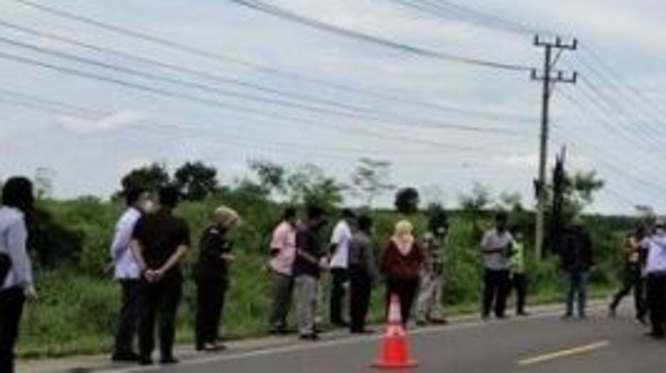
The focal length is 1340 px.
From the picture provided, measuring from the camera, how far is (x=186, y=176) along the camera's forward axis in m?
63.7

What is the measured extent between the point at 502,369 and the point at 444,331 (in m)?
5.21

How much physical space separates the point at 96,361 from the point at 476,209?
1415 inches

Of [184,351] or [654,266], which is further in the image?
[654,266]

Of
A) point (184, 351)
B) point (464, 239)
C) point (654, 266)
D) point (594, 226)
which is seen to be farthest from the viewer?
point (594, 226)

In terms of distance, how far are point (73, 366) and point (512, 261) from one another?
11463 millimetres

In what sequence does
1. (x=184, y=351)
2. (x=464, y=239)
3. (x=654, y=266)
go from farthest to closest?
1. (x=464, y=239)
2. (x=654, y=266)
3. (x=184, y=351)

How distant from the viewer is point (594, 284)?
4108 cm

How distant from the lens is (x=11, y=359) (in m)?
11.9

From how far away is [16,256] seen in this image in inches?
482

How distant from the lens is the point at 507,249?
922 inches

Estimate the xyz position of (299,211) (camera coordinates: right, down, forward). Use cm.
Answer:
(-48, 37, 1977)

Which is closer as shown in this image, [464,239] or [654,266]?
[654,266]

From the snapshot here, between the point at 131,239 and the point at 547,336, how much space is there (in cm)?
716

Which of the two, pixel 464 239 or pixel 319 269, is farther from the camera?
pixel 464 239

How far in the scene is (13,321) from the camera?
40.0ft

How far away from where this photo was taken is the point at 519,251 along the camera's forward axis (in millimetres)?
24120

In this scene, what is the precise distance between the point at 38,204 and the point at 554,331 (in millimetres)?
16414

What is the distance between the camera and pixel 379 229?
3806cm

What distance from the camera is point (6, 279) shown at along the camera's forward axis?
12.2 metres

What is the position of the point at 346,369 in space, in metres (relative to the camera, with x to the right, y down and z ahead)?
(0.14, 1.92, 14.04)

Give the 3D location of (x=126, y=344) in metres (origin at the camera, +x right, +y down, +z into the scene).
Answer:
(-2.15, 1.67, 14.33)

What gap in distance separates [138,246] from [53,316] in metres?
8.98
